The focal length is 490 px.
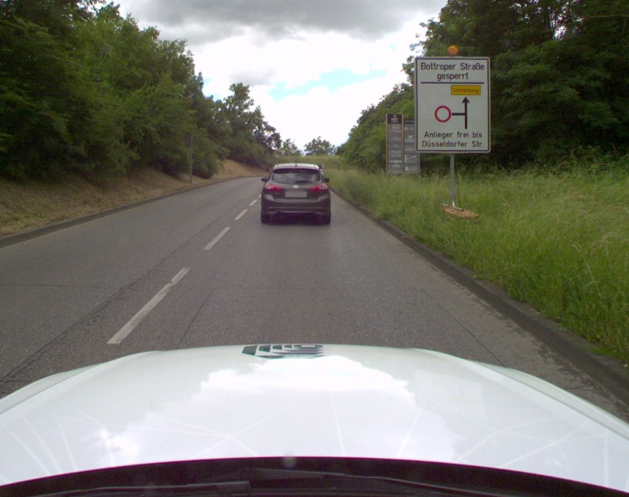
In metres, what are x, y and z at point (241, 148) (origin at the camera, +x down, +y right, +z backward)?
(-11.96, -9.01, -58.65)

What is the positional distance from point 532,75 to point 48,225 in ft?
48.3

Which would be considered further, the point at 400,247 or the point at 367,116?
the point at 367,116

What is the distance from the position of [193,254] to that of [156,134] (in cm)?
1440

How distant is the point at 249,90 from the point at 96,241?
61542 millimetres

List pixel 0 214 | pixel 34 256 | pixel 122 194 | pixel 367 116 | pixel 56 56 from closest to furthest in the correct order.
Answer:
pixel 34 256
pixel 0 214
pixel 56 56
pixel 122 194
pixel 367 116

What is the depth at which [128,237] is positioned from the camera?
32.5 feet

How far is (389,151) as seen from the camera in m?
20.9

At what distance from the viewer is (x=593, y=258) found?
452 cm

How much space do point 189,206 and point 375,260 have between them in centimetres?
1030

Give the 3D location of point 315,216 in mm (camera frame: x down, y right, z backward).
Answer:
(-822, -18, -12631)

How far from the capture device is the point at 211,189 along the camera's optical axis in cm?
2636

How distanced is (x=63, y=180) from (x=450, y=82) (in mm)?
13401

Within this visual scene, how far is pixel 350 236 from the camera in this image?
1054 cm

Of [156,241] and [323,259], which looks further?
[156,241]

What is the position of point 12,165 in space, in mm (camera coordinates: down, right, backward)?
(-2321, -8818, -13550)

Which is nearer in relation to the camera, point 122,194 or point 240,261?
point 240,261

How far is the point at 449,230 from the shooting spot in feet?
25.5

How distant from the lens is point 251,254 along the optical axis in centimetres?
832

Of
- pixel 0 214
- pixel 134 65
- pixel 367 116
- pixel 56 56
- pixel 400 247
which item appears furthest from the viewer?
pixel 367 116

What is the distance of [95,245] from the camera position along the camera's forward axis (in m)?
8.89

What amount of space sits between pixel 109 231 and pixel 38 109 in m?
5.53

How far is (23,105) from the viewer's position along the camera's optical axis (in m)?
13.0
